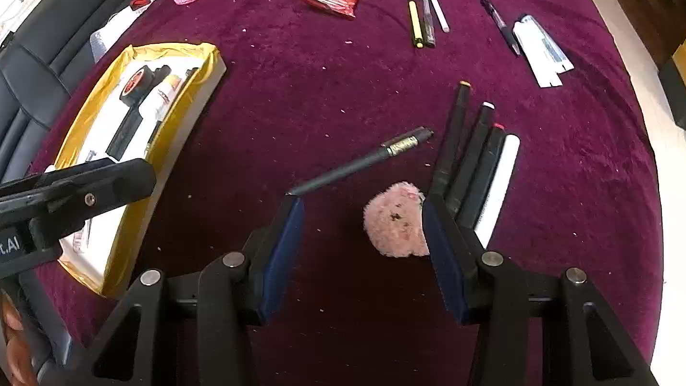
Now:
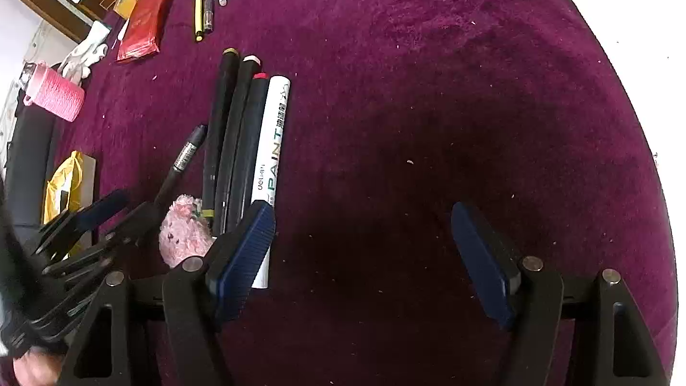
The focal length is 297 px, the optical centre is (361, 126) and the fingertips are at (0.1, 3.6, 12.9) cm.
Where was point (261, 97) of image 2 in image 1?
[500, 144]
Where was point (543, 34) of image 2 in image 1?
[645, 197]
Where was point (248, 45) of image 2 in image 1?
[476, 89]
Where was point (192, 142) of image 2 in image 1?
[417, 138]
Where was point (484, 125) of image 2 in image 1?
[609, 231]
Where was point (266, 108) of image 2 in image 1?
[502, 155]
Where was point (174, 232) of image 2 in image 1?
[403, 214]
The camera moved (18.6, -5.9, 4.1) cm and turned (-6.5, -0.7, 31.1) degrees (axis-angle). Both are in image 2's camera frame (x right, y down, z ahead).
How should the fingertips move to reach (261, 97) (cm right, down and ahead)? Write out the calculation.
Match in image 1: (500, 144)
Lens distortion: too large to triangulate
Estimated depth ~ 20.4 cm
Right of the camera ~ -7.2 cm
Down from the camera ~ -2.1 cm
Offset = (right, down, depth) - fingertips = (-7.2, -2.1, 20.4) - (0.1, 3.6, 12.9) = (-7.3, -5.7, 7.5) cm
Between the fingers? no
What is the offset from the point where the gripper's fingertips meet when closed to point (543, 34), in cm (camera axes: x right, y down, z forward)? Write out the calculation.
Match in image 1: (645, 197)
Lens distortion: too large to triangulate
Estimated depth ~ 15.7 cm
Right of the camera ~ 11.6 cm
Down from the camera ~ -5.9 cm
Offset = (right, down, depth) - fingertips = (11.6, -5.9, 15.7) - (0.1, 3.6, 12.9) = (11.5, -9.5, 2.8) cm
Between the fingers? no
